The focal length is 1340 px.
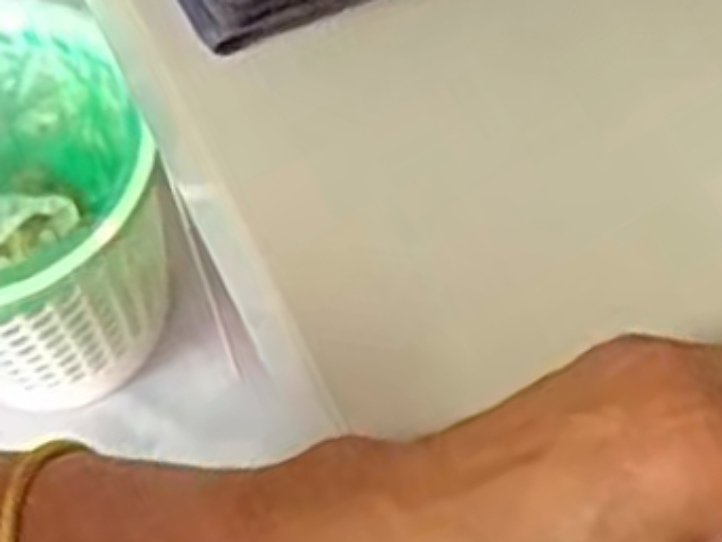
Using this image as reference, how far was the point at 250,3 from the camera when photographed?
384 mm

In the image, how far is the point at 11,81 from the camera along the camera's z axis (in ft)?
3.68

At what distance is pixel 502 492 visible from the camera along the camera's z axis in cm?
27.9

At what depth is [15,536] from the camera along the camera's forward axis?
32.1cm

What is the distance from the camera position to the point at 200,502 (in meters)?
0.32

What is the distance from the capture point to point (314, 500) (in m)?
0.30
